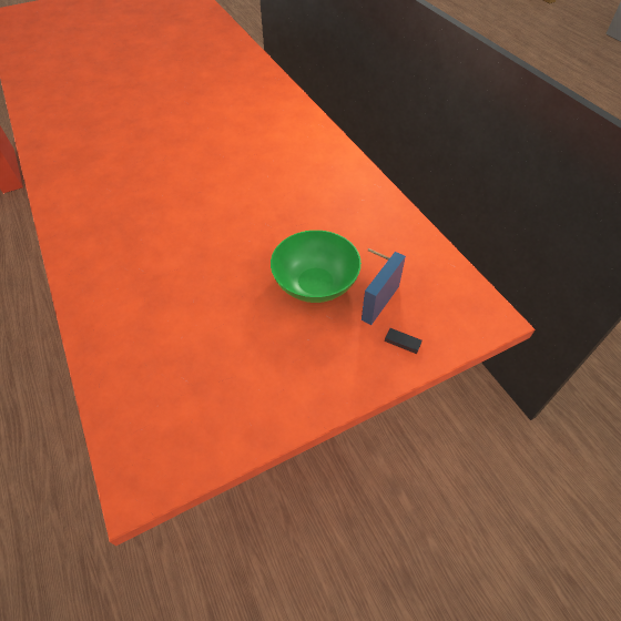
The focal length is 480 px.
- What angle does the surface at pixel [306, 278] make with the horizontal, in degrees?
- About 0°
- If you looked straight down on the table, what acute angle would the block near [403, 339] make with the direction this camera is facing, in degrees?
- About 62°
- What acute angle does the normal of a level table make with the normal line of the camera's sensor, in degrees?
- About 37°
